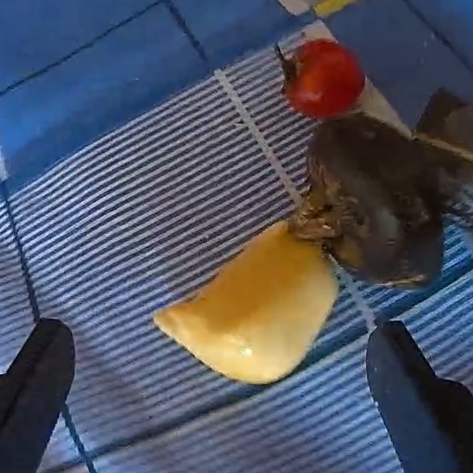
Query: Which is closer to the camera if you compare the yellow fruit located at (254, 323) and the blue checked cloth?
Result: yellow fruit
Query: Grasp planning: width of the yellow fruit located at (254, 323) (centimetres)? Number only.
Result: 4.2
